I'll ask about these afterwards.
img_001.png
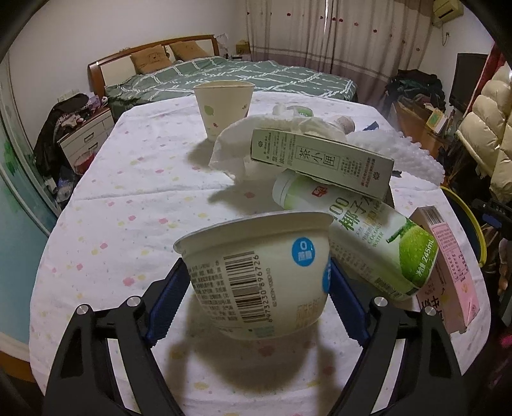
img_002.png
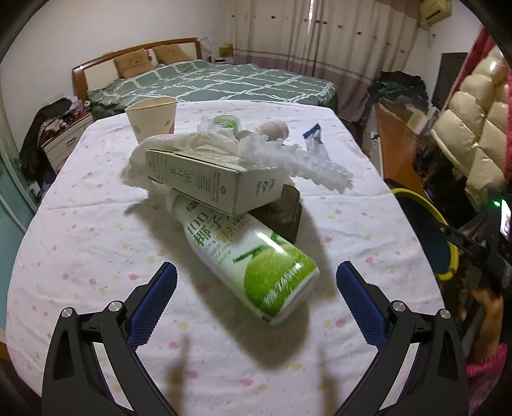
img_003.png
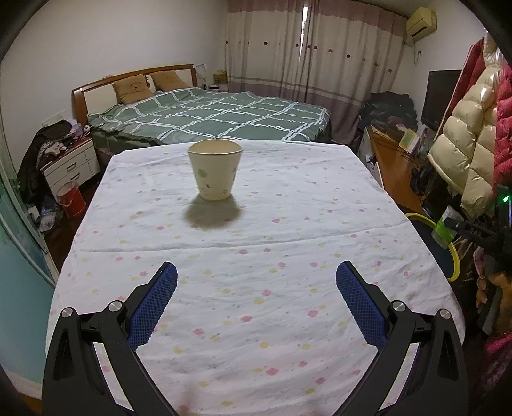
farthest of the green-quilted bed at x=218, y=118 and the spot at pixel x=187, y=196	the green-quilted bed at x=218, y=118
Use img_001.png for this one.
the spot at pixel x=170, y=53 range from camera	171 centimetres
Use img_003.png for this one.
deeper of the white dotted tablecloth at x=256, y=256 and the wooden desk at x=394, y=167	the wooden desk
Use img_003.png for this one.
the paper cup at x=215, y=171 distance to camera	28 centimetres
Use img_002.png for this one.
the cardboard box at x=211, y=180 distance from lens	13 centimetres
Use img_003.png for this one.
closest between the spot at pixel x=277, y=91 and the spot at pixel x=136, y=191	the spot at pixel x=136, y=191
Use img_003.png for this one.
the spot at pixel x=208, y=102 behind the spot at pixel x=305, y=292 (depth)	160 centimetres
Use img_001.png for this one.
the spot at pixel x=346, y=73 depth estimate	213 centimetres
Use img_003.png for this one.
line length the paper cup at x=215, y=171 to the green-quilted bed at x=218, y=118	123 centimetres
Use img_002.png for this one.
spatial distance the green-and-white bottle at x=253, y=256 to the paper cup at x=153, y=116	24 centimetres
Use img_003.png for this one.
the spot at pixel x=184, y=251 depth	24 centimetres
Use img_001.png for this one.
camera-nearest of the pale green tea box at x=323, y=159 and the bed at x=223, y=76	the pale green tea box
